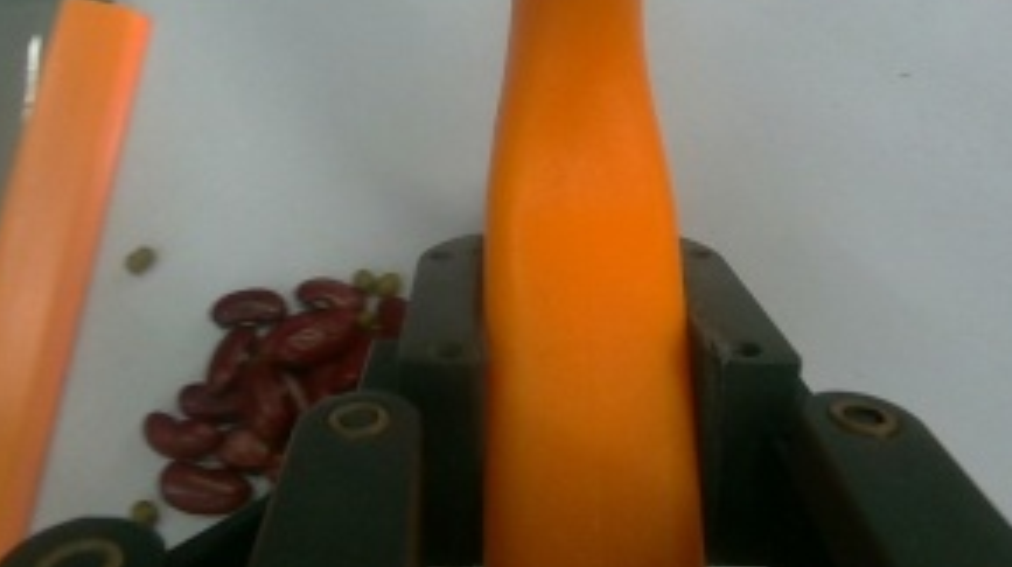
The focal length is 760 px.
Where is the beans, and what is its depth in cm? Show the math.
Position in the image: (253, 397)
Endpoints: (159, 483), (346, 280)
Size in the image = √((346 − 159)² + (483 − 280)²) = 276 px
Physical size ≈ 5.0 cm
Distance from the camera = focal length × physical size ÷ size in the image = 760 × 5.0 ÷ 276 = 13.8 cm
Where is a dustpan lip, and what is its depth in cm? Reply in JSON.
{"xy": [43, 292], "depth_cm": 14.5}
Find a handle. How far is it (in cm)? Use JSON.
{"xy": [579, 271], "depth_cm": 8.6}
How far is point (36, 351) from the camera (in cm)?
14.3
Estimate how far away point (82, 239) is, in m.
0.15
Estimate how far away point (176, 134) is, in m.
0.16
